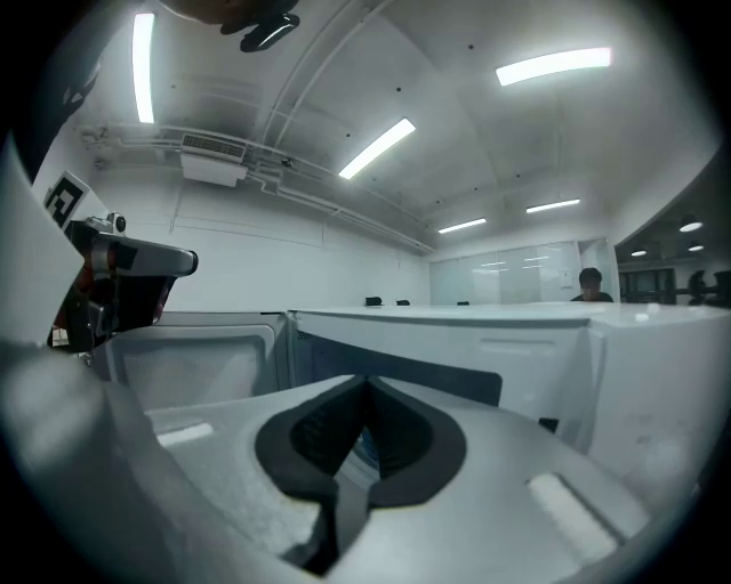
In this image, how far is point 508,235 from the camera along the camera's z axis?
402.5 cm

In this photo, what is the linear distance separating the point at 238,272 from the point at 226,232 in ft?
2.331

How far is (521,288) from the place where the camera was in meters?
3.787

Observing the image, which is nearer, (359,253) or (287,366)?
(287,366)

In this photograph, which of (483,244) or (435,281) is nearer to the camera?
(483,244)

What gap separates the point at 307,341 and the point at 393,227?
5027 millimetres

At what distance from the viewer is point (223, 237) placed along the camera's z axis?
2.289 metres

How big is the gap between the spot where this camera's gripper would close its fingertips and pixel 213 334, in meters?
0.258

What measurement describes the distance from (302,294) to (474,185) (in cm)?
479.0

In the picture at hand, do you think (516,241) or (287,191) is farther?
(516,241)

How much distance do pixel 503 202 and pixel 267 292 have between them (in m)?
6.194

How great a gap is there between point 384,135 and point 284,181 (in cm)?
213.2

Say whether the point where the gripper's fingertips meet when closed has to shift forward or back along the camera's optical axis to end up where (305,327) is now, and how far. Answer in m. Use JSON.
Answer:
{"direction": "forward", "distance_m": 0.165}

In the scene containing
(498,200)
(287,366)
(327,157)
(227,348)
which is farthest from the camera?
(498,200)

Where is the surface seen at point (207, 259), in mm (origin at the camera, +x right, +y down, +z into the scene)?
(-2509, -482, 2127)

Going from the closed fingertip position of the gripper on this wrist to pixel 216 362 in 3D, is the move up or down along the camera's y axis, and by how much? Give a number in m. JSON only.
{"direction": "down", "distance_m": 0.069}

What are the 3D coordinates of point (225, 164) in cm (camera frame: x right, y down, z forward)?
(-197.6, -176.8, 168.6)

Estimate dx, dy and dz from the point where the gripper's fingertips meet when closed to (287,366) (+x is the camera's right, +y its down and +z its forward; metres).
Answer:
(-0.141, 0.092, 0.185)

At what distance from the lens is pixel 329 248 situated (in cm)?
362.5

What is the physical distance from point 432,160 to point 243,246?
394.6 cm

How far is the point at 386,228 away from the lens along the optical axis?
396.8 cm

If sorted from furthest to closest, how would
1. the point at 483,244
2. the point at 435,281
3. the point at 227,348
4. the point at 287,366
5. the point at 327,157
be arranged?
1. the point at 435,281
2. the point at 483,244
3. the point at 327,157
4. the point at 287,366
5. the point at 227,348

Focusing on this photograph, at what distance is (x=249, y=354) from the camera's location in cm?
25.8

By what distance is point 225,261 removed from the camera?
7.618 ft

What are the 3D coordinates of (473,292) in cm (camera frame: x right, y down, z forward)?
(337.2, 8.5, 487.0)

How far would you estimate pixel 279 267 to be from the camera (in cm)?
291.9

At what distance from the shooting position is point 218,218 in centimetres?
221.9
